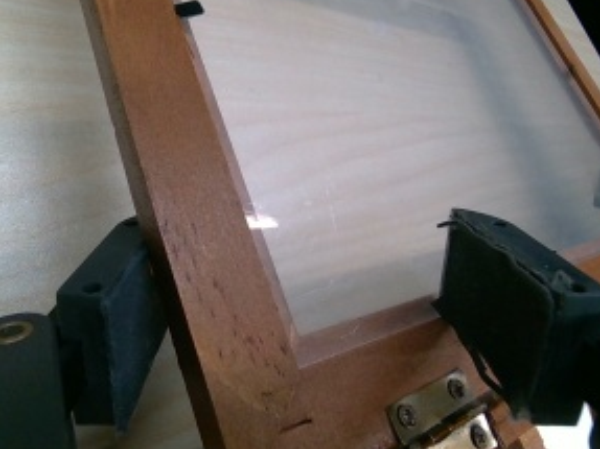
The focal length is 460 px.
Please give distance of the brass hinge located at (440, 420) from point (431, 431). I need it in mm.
3 millimeters
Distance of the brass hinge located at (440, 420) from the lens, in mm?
78 millimeters
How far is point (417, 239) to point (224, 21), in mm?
112 millimeters
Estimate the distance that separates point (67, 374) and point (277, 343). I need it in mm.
31 millimeters
